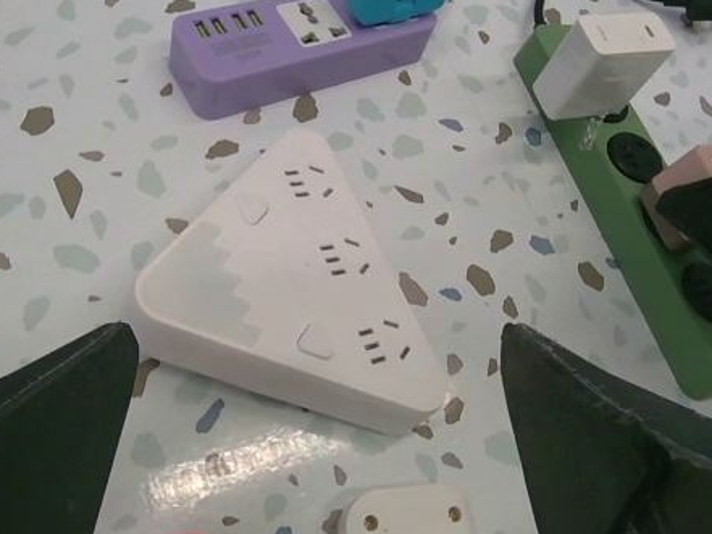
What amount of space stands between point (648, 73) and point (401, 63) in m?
0.144

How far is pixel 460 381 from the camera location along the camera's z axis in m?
0.305

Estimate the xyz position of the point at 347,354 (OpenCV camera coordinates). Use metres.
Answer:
(-0.003, 0.035, 0.256)

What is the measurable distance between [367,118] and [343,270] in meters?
0.127

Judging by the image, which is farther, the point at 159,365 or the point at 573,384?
the point at 159,365

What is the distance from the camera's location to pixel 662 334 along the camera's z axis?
0.345 meters

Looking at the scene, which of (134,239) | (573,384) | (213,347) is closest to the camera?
(573,384)

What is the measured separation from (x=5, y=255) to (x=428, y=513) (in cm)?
21.0

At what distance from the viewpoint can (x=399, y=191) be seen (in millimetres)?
348

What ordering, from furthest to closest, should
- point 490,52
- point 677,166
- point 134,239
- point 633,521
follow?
point 490,52 → point 677,166 → point 134,239 → point 633,521

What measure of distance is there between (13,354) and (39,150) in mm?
102

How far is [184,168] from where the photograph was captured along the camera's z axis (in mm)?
316

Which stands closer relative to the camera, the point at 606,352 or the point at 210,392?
the point at 210,392

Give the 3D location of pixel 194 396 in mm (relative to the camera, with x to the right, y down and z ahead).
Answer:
(-68, 54, 268)

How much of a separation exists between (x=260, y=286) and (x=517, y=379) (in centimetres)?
13.9

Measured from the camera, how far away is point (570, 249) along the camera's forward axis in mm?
363

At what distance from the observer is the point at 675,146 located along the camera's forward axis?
433 millimetres

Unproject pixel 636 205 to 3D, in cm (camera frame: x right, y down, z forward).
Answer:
(15.8, -3.5, 35.2)

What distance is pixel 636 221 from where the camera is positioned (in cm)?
34.9

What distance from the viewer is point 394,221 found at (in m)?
0.337

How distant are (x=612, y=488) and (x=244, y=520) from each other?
0.193 m

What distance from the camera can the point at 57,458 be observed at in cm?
10.9
